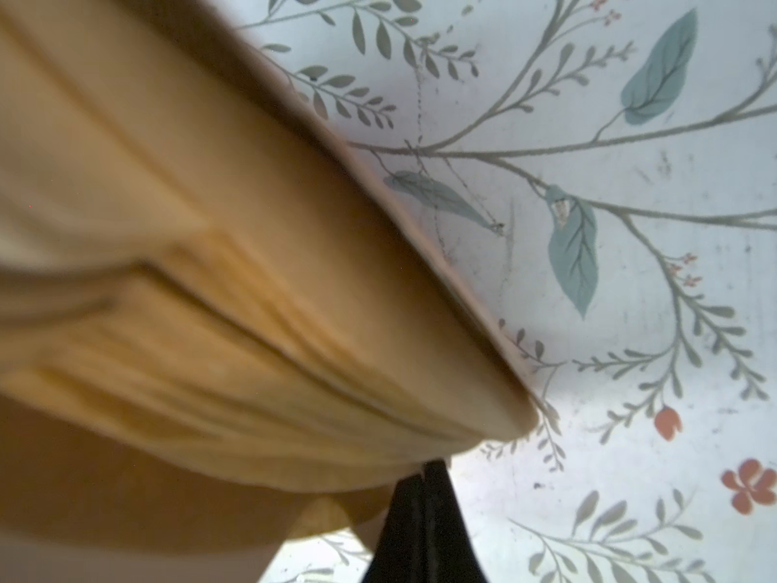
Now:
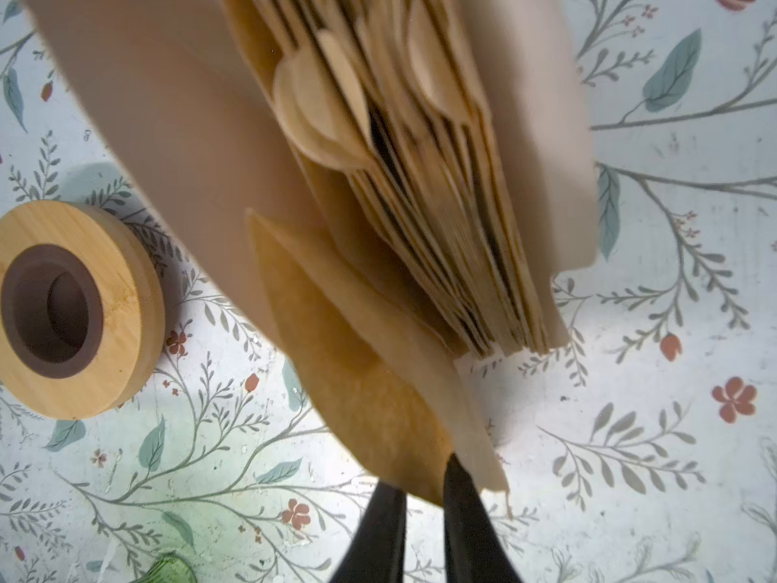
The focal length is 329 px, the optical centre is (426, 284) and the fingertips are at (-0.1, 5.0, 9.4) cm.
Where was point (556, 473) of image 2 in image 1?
[533, 572]
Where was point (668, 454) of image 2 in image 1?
[668, 551]
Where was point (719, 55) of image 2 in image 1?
[721, 44]
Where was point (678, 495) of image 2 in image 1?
out of view
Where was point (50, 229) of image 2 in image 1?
out of view
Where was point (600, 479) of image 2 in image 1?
[585, 579]
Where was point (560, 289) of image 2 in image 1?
[527, 354]
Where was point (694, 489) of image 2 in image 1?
out of view
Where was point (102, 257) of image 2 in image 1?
out of view
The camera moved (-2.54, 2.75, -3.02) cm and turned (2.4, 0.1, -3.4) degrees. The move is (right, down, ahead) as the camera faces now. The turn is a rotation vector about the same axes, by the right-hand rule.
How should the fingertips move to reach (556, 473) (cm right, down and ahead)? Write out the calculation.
In image 1: (533, 572)
Lens distortion: small
With the camera's turn undone = (533, 572) rotated by (-2.4, -0.1, 3.4) degrees = (518, 603)
Shift in y = 603 - 473 = 130 px
Pixels from centre = 603 - 284 = 319 px
Depth = (focal length * move down - pixels from centre * move ahead) / shift = (329 * 2.75 - 319 * (-3.02)) / 130 = (904.75 - (-963.38)) / 130 = 1868.13 / 130 = 14.4 cm
Right of the camera ≈ 5.8 cm
Down from the camera ≈ 7.8 cm
Offset = (right, down, depth) - fingertips = (5.8, 7.8, 14.4) - (-0.1, 5.0, 9.4) = (5.9, 2.8, 5.0) cm
Between the fingers? no
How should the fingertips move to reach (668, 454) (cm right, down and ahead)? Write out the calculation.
In image 1: (668, 551)
Lens distortion: small
With the camera's turn undone = (668, 551) rotated by (-2.4, -0.1, 3.4) degrees = (659, 589)
Shift in y = 589 - 454 = 135 px
Pixels from centre = 589 - 284 = 305 px
Depth = (focal length * move down - pixels from centre * move ahead) / shift = (329 * 2.75 - 305 * (-3.02)) / 135 = (904.75 - (-921.1)) / 135 = 1825.85 / 135 = 13.5 cm
Right of the camera ≈ 10.0 cm
Down from the camera ≈ 6.6 cm
Offset = (right, down, depth) - fingertips = (10.0, 6.6, 13.5) - (-0.1, 5.0, 9.4) = (10.1, 1.6, 4.1) cm
Between the fingers? no
